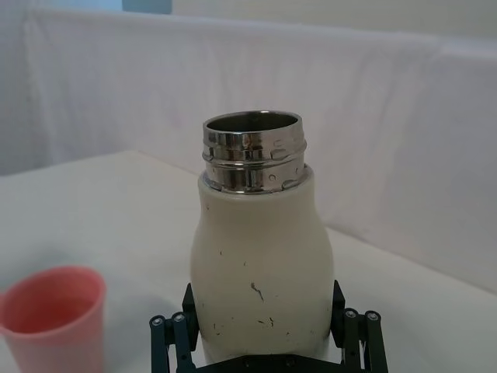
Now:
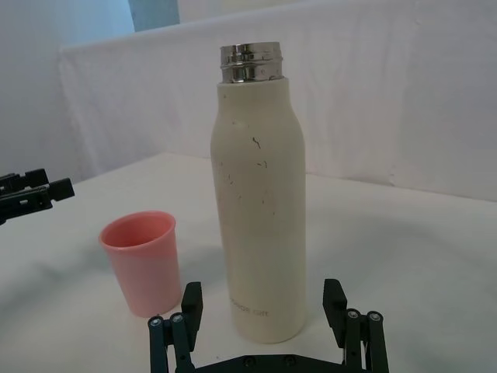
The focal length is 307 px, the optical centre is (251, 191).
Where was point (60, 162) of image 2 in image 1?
[10, 134]
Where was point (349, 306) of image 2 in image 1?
out of view
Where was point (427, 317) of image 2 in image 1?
out of view
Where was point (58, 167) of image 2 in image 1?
[7, 140]
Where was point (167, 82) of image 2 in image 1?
[145, 75]
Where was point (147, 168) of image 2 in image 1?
[107, 165]
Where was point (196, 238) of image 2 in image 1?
[138, 281]
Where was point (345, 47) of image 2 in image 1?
[346, 87]
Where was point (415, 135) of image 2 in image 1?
[402, 199]
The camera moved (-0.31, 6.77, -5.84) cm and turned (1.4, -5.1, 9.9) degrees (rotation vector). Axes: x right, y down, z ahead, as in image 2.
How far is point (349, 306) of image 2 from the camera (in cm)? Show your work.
Same point in image 1: out of view, so can't triangulate
Estimated depth ≈ 28.2 cm
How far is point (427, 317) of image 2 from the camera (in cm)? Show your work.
Same point in image 1: out of view, so can't triangulate
Estimated depth ≈ 26.2 cm
